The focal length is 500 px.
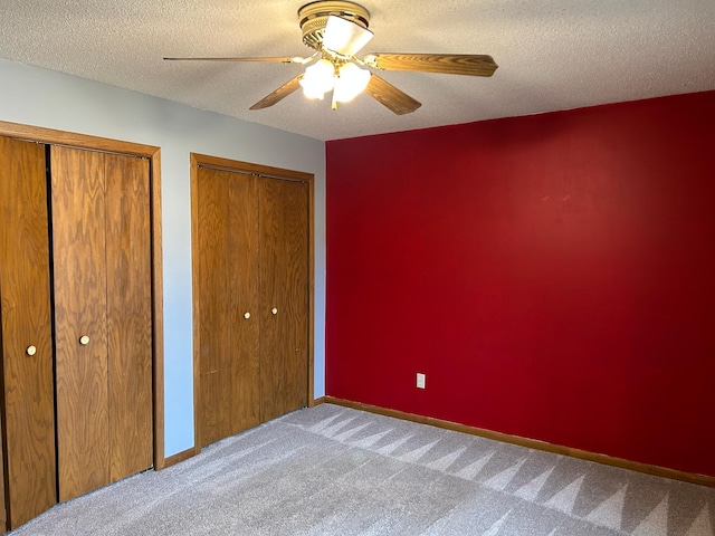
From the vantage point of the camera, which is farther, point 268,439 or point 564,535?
point 268,439

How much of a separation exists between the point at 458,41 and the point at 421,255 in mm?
1981

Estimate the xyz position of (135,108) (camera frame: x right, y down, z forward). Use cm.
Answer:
(-129, -93, 290)

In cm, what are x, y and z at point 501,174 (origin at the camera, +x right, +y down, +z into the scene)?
(102, -66, 354)

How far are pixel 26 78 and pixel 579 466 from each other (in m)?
3.81

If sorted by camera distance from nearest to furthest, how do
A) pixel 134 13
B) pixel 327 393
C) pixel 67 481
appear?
1. pixel 134 13
2. pixel 67 481
3. pixel 327 393

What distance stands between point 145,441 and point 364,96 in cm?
249

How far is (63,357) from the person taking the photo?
8.67ft

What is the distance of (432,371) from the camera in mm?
3893

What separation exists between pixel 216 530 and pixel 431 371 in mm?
1992

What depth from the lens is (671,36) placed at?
2061 millimetres

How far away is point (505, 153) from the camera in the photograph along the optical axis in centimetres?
351

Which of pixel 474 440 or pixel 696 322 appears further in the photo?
pixel 474 440

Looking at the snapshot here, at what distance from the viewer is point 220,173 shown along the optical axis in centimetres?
346

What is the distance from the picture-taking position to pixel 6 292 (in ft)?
7.86

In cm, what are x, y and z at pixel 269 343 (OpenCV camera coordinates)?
(-69, 59, 392)

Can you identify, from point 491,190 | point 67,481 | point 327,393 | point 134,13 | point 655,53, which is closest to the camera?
point 134,13

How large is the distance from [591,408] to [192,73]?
314 centimetres

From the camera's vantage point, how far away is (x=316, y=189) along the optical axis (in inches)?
168

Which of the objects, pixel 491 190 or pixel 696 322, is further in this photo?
pixel 491 190

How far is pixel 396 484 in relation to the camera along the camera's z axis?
2932 mm

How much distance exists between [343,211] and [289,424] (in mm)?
1806

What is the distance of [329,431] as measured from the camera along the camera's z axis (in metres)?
3.76
